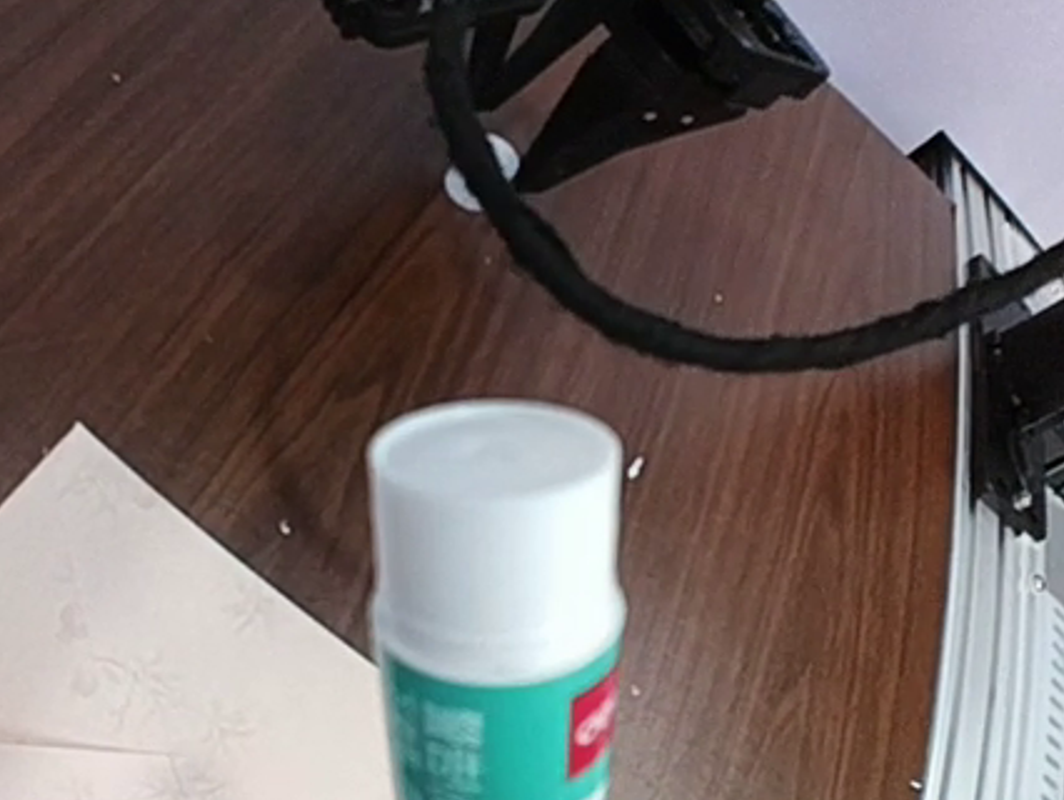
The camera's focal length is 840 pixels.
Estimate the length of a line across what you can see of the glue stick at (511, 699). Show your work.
Actual span ≈ 1.7 cm
Endpoints: (386, 702), (616, 698)
Span in pixels = √((616 - 386)² + (702 - 698)²) = 230 px
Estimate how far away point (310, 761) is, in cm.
19.7
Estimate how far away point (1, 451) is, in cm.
19.0
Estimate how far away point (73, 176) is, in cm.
22.8
